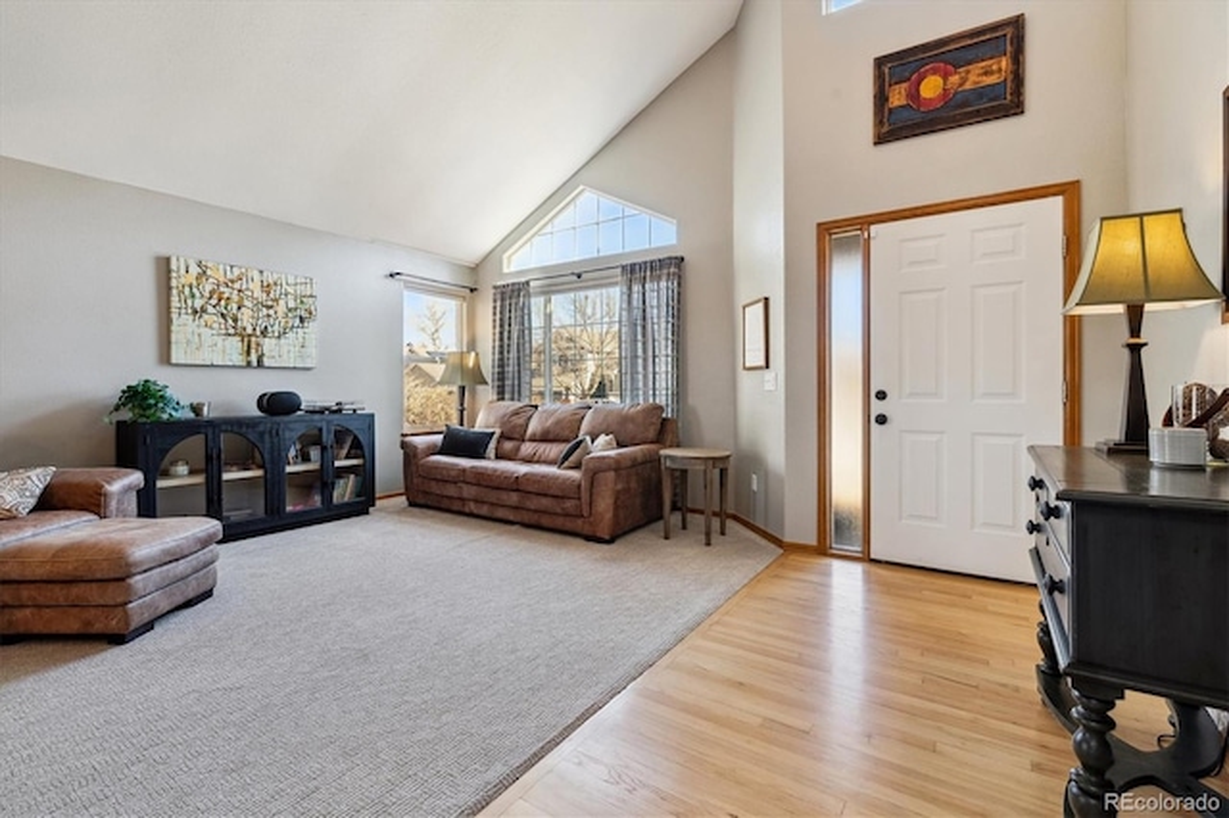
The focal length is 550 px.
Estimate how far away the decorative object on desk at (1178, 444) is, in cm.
128.3
